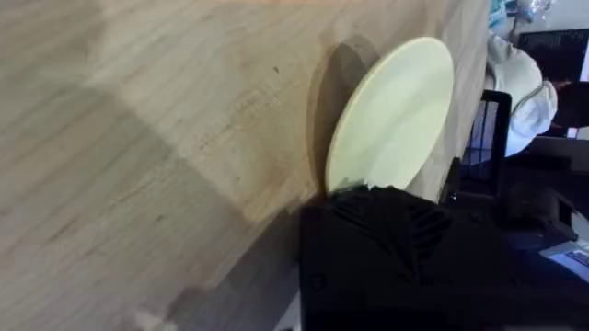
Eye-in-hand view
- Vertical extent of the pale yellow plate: 5.4 centimetres.
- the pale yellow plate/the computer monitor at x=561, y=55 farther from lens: The computer monitor.
